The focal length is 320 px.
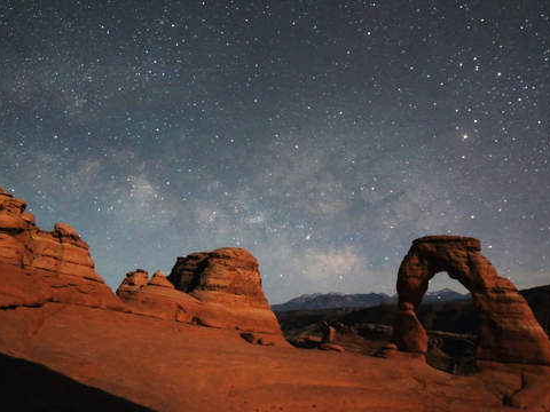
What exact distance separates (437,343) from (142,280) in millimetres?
37021

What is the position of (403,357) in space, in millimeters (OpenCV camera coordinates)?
(7212, 8529, 18083)

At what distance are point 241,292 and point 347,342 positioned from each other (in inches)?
880

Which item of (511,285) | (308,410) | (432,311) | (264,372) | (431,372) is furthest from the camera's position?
(432,311)

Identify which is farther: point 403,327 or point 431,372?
point 403,327

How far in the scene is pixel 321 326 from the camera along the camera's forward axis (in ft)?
203

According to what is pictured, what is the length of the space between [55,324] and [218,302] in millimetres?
11686

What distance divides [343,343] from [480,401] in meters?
28.8

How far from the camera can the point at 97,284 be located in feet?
61.5

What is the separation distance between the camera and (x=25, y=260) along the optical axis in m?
16.4

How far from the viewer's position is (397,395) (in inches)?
467

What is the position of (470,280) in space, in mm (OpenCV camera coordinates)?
(11075, 4286, 18367)

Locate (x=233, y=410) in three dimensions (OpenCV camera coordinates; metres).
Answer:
(-1.22, 5.98, 9.36)

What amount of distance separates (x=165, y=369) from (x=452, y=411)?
1010 cm

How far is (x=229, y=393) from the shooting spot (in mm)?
10483

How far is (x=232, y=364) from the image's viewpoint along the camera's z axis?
1242 cm

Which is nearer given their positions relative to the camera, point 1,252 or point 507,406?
point 507,406

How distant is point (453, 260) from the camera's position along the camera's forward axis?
1908cm

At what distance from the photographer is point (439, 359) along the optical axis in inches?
1423

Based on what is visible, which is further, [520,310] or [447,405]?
[520,310]

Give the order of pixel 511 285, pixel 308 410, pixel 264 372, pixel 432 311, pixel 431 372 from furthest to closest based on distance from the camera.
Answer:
1. pixel 432 311
2. pixel 511 285
3. pixel 431 372
4. pixel 264 372
5. pixel 308 410

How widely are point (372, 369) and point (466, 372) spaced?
24.6m

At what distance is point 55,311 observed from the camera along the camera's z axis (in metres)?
14.7
